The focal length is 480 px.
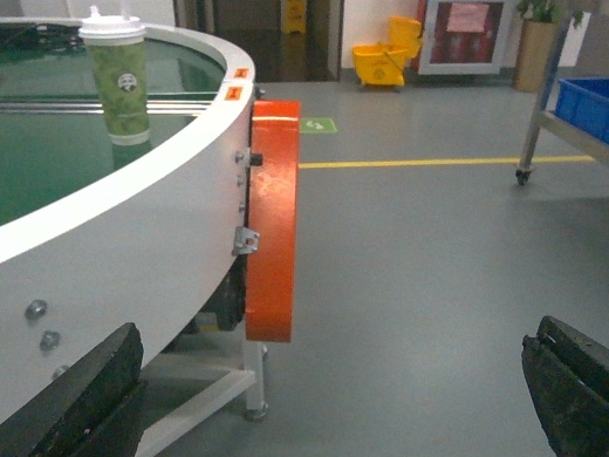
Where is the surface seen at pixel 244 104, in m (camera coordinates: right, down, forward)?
(-0.103, -0.210, 0.802)

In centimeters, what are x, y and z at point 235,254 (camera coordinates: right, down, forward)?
(-11.7, 4.5, 80.9)

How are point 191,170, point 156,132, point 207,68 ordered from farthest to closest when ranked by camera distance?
point 207,68
point 156,132
point 191,170

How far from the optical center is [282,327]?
0.841 metres

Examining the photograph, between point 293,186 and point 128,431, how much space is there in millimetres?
716

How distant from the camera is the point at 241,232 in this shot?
0.814 meters

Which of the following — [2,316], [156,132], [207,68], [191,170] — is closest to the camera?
[2,316]

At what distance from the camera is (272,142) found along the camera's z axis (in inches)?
32.88

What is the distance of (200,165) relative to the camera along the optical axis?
631 mm

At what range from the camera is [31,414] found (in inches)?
2.95

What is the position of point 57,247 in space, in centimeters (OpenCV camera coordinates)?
(-23.0, 1.8, 43.9)

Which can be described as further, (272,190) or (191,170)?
(272,190)

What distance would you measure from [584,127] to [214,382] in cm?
180.7

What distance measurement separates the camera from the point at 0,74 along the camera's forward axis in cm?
110.3

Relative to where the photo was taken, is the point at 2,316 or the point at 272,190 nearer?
the point at 2,316

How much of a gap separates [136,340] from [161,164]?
49.9cm

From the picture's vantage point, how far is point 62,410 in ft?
0.242

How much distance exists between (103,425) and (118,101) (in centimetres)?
69.4

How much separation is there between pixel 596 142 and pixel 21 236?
6.787 feet

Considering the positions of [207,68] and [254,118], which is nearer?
[254,118]

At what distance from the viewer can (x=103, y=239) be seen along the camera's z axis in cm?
48.4

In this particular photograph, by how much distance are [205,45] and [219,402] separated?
0.920m

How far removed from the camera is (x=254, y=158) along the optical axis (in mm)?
824
